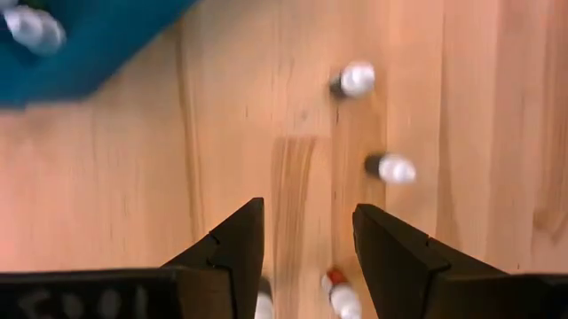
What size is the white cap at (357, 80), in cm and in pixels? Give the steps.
Physical size ≈ 1.9 cm
Edge pixels: (357, 62), (357, 96)
Size in pixels = 96 - 62 = 34 px
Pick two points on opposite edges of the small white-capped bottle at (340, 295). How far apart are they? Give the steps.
Physical size ≈ 1.7 cm
Edge pixels: (330, 301), (353, 290)
Size in pixels = √((353 - 330)² + (301 - 290)²) = 25 px
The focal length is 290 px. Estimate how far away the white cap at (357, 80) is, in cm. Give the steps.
Distance from the camera = focal length × physical size / size in pixels = 290 × 1.9 / 34 = 16.2 cm
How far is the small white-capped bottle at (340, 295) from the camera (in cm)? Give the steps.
Distance from the camera = focal length × physical size / size in pixels = 290 × 1.7 / 25 = 19.7 cm
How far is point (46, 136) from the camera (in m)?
0.178
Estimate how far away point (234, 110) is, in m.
0.194
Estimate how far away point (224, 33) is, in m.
0.188
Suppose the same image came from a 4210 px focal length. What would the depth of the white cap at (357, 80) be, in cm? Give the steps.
Distance from the camera = focal length × physical size / size in pixels = 4210 × 1.9 / 34 = 235.3 cm
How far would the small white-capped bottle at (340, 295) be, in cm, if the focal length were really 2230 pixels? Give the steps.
Distance from the camera = focal length × physical size / size in pixels = 2230 × 1.7 / 25 = 151.6 cm
